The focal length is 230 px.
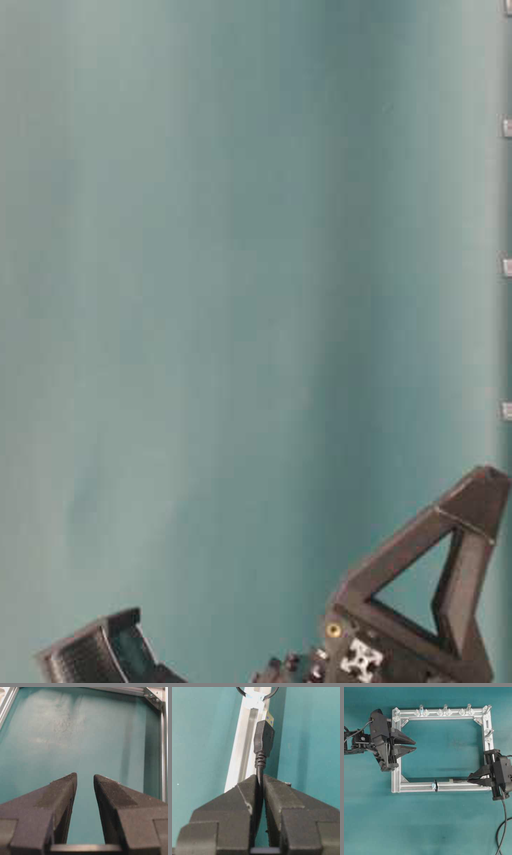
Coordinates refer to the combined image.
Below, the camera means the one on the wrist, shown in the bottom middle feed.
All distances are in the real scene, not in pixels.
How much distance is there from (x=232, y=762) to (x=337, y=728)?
0.454 ft

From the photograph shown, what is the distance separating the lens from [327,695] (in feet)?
0.971

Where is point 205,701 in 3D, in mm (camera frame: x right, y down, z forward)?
(-61, -84, 276)

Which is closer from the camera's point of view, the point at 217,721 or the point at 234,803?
the point at 234,803

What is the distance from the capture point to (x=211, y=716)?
268 mm

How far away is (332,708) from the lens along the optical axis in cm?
28.8

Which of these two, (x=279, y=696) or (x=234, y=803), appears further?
(x=279, y=696)

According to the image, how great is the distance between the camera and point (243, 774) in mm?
220

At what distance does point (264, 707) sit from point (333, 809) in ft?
0.597

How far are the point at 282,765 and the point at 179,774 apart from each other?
109mm

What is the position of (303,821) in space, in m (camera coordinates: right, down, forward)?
(0.016, 0.016, 0.074)

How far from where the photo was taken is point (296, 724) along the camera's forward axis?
0.272 m

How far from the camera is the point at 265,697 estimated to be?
23.8cm

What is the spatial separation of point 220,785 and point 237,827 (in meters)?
0.165

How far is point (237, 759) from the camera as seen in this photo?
0.225 meters

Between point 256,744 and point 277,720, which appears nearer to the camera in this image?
point 256,744

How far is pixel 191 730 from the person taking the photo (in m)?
0.257
